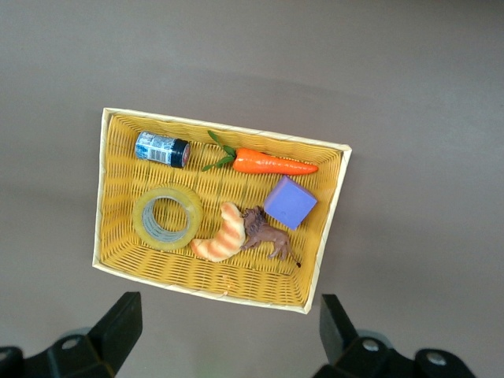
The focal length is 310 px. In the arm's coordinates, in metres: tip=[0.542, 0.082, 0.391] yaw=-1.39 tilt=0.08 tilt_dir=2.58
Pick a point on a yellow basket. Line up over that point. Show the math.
Yellow basket: pixel (228, 130)
Going straight down, the gripper lands at: (257, 185)
Error right in the image ≈ -0.041 m
Error up in the image ≈ 0.096 m
Image right, in the arm's axes = (cos(yaw), sin(yaw)) = (cos(-1.39), sin(-1.39)) = (0.180, -0.984)
Image up, in the arm's axes = (-sin(yaw), cos(yaw)) = (0.984, 0.180)
Move = error right * image right + error up * image up = -0.041 * (0.180, -0.984) + 0.096 * (0.984, 0.180) = (0.087, 0.058) m
Goal = tip + move = (0.542, 0.082) + (0.087, 0.058) = (0.629, 0.140) m
Length of the move = sqrt(0.087^2 + 0.058^2) = 0.105 m
Lined up before the move (within 0.02 m)? 0.105 >= 0.02, so no
